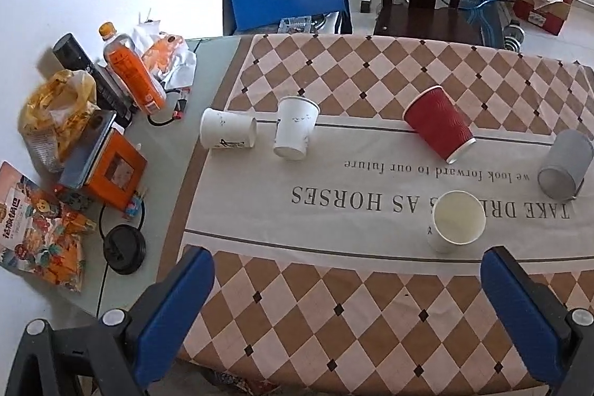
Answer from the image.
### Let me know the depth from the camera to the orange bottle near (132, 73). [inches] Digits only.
20.5

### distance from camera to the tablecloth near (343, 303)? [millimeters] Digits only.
432

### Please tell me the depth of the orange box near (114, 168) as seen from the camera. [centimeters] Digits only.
47.0

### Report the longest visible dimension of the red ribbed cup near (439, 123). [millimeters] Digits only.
115

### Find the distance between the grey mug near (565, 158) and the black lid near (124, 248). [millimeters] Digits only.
766

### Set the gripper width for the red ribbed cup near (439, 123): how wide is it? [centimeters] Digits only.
7.7

